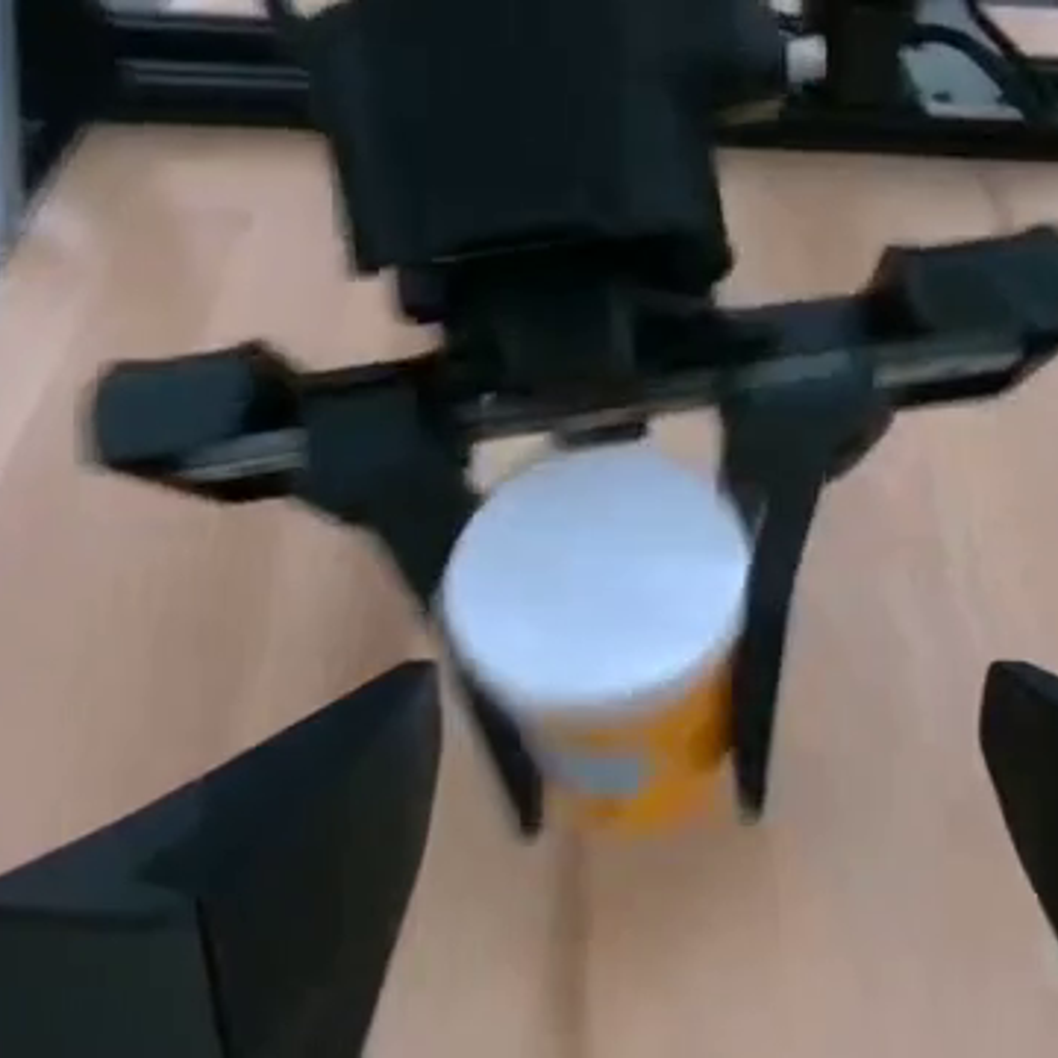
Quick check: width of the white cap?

4.4 centimetres

